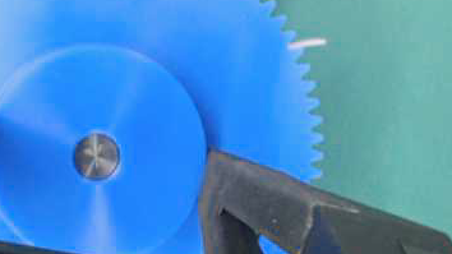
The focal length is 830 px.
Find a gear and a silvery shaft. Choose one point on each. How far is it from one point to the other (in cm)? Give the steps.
Gear: at (92, 91), depth: about 19.3 cm
Silvery shaft: at (97, 158), depth: about 19.6 cm
Gap in the image plane: about 1.6 cm
Depth gap = 19.6 - 19.3 = 0.3 cm
Straight-line distance = sqrt(gap in the image plane^2 + depth gap^2) = sqrt(1.6^2 + 0.3^2) = 1.6 cm
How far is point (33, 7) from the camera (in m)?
0.193
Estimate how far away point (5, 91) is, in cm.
19.2
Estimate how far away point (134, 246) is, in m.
0.200
